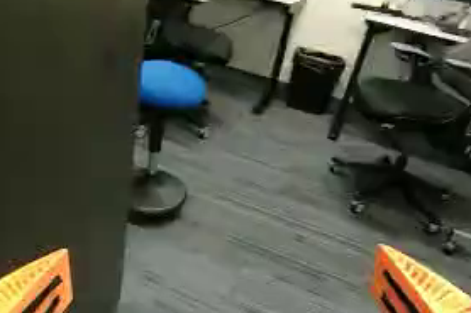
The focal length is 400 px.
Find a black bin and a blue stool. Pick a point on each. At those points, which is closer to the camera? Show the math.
Black bin: pixel (317, 70), depth ≈ 286.0 cm
Blue stool: pixel (173, 90), depth ≈ 135.0 cm
Compare the depths: 135.0 < 286.0
Closer to the camera: blue stool
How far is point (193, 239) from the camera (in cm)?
158.3
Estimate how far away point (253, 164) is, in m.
2.172
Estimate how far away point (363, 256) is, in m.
1.660
